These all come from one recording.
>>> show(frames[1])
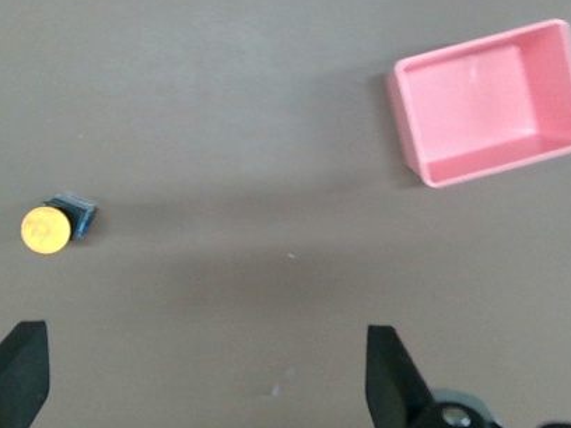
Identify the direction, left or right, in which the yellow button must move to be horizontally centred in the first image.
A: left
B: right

B

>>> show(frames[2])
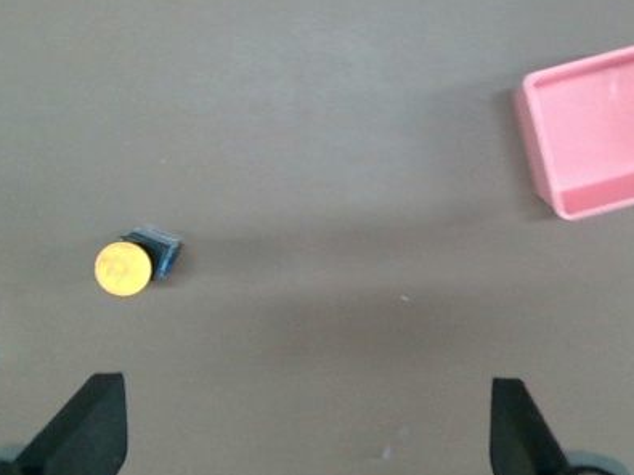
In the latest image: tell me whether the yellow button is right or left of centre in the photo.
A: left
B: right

A

